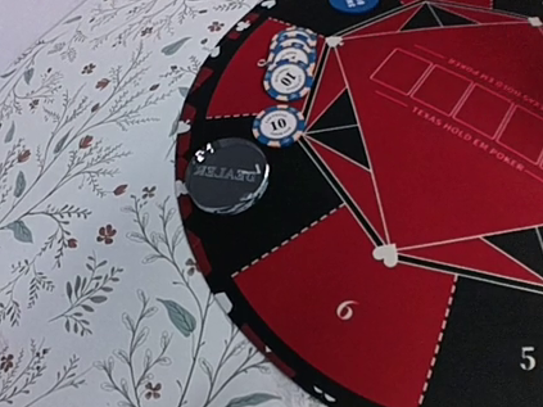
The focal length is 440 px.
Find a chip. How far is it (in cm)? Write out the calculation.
Pixel: (279, 127)
Edges: (253, 126), (304, 126)
Span in pixels = 304 - 253 = 51 px
Actual span ≈ 3.9 cm
Depth = focal length * actual span / span in pixels = 440 * 3.9 / 51 = 33.6 cm
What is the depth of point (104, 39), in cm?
44.7
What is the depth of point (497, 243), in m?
0.24
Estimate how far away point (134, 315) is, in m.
0.29
